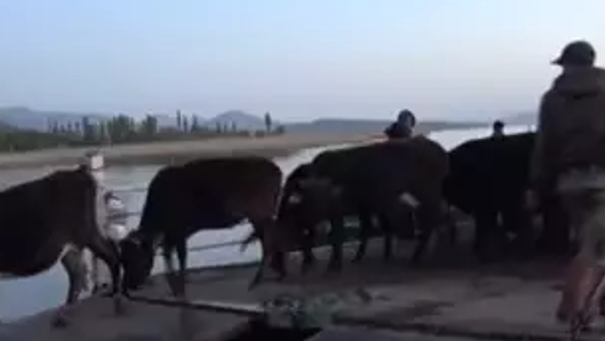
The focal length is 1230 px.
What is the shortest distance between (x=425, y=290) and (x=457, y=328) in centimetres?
168

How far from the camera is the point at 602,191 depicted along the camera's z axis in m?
7.09

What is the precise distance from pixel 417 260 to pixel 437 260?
21 cm

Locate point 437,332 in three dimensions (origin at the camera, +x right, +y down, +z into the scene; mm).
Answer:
(799, 959, 7327)

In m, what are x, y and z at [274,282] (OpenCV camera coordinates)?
(-0.23, 0.92, 10.06)

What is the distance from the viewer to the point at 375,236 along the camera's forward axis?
12982mm

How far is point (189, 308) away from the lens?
29.7 ft

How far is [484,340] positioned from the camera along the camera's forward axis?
7.05 metres

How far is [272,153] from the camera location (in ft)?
229

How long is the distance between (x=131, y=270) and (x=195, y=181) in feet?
3.02

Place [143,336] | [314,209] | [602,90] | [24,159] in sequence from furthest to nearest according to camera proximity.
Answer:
[24,159] → [314,209] → [143,336] → [602,90]

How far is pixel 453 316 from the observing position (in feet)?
25.3

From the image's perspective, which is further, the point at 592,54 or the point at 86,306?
the point at 86,306

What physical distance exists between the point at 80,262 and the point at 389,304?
10.2ft

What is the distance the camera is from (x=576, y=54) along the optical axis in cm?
728

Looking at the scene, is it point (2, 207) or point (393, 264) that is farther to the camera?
point (393, 264)

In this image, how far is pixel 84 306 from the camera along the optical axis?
971 centimetres

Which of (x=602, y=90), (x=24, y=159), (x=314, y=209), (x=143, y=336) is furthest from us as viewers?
(x=24, y=159)

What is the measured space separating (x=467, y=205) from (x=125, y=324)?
3707mm

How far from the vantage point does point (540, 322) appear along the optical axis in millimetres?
7296

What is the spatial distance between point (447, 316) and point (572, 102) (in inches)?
61.6

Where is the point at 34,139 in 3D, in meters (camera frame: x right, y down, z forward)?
(-15.01, -1.72, 68.72)

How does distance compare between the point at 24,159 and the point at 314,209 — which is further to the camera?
the point at 24,159
